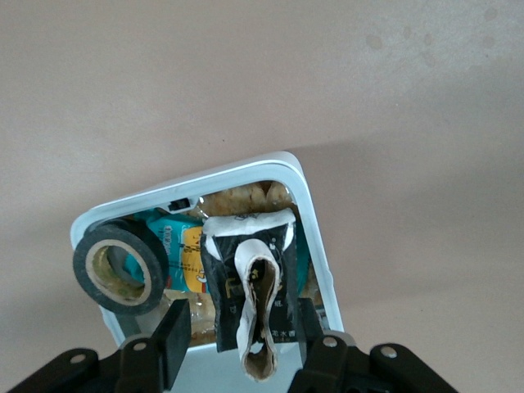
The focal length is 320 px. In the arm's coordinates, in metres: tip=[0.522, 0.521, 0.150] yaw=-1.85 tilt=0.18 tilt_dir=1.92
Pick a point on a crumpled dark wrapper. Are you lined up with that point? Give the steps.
Crumpled dark wrapper: at (223, 282)
Where the gripper would land: (243, 313)
Error right in the image: about -0.010 m
Error up in the image: about 0.015 m
Image right, in the arm's axes = (cos(yaw), sin(yaw)) = (cos(-1.85), sin(-1.85)) = (-0.276, -0.961)
Image up, in the arm's axes = (-sin(yaw), cos(yaw)) = (0.961, -0.276)
Move = error right * image right + error up * image up = -0.010 * (-0.276, -0.961) + 0.015 * (0.961, -0.276) = (0.017, 0.005) m
New position = tip + move = (0.522, 0.521) + (0.017, 0.005) = (0.539, 0.526) m
Length of the move = sqrt(0.017^2 + 0.005^2) = 0.018 m
Lined up (within 0.02 m)? 0.018 < 0.02, so yes
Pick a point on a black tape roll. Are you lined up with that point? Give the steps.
Black tape roll: at (120, 267)
Where the gripper would land: (243, 313)
Error right in the image: about -0.082 m
Error up in the image: about 0.010 m
Image right, in the arm's axes = (cos(yaw), sin(yaw)) = (cos(-1.85), sin(-1.85)) = (-0.276, -0.961)
Image up, in the arm's axes = (-sin(yaw), cos(yaw)) = (0.961, -0.276)
Move = error right * image right + error up * image up = -0.082 * (-0.276, -0.961) + 0.010 * (0.961, -0.276) = (0.032, 0.076) m
New position = tip + move = (0.522, 0.521) + (0.032, 0.076) = (0.554, 0.597) m
Length of the move = sqrt(0.032^2 + 0.076^2) = 0.082 m
Lined up (within 0.02 m)? 0.082 >= 0.02, so no
